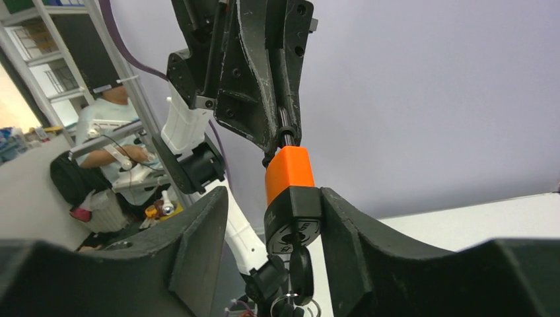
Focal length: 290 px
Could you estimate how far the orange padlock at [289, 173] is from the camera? 13.5cm
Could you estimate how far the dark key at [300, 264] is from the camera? 12.0cm
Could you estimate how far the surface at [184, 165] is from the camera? 53.2cm
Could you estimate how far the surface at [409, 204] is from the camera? 84.1cm
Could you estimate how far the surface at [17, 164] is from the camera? 208.9cm
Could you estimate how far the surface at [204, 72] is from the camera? 32.1cm
